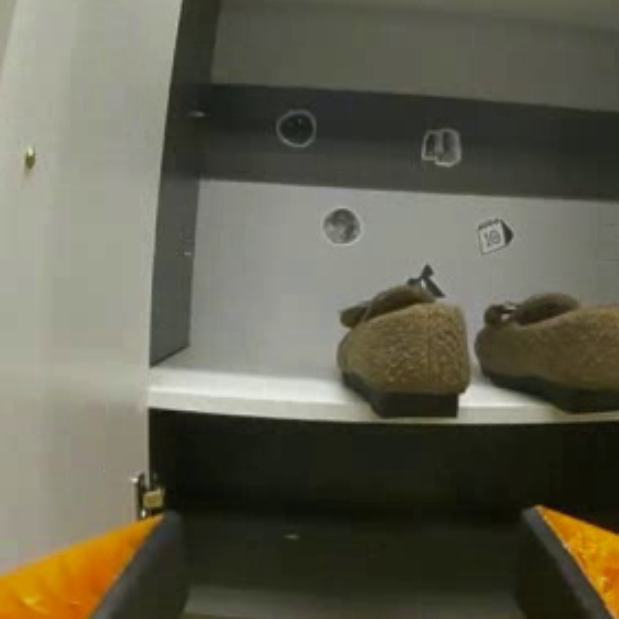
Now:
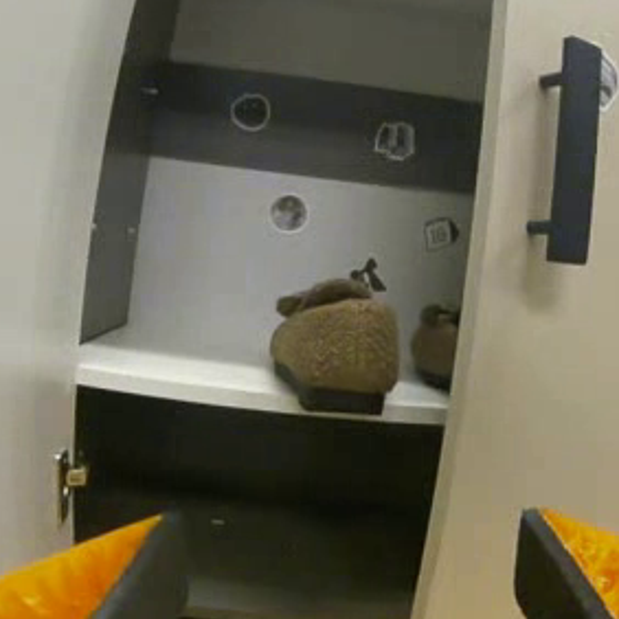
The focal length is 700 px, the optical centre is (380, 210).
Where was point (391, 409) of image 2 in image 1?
[465, 411]
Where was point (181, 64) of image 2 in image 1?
[223, 86]
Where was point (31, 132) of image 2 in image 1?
[93, 157]
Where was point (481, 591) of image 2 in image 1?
hidden
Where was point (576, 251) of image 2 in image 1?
moved
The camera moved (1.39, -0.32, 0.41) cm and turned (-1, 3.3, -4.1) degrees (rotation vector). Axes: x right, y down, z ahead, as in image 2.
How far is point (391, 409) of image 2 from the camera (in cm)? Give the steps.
Match in image 1: (465, 411)
Lens distortion: too large to triangulate
Estimated depth ≈ 46.8 cm
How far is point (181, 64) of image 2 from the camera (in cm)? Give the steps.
Match in image 1: (223, 86)
Lens distortion: too large to triangulate
Estimated depth ≈ 73.1 cm
